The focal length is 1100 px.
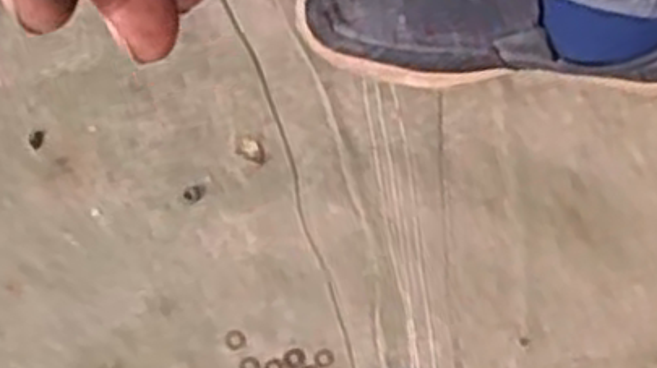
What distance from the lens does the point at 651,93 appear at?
0.702m

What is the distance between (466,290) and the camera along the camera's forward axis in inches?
26.67

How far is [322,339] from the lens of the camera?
0.664 metres

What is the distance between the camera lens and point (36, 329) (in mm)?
660

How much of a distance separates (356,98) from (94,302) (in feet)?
0.688

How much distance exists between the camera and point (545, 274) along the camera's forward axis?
68.0 centimetres

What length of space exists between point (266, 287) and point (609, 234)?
21.8 centimetres

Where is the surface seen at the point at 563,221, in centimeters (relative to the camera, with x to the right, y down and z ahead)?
(14.9, 2.4, 69.2)

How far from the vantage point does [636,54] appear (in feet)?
2.111

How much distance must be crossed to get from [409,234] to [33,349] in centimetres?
24.0

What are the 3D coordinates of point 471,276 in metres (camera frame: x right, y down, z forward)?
(0.089, 0.058, 0.680)

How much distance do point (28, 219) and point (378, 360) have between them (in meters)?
0.234

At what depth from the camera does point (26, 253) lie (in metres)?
0.676

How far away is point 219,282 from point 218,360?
0.161ft

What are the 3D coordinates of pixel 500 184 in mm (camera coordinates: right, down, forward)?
(109, 0, 698)

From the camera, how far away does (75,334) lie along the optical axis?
0.660 m

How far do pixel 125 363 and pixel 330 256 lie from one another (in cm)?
14.1

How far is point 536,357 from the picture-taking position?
26.05 inches
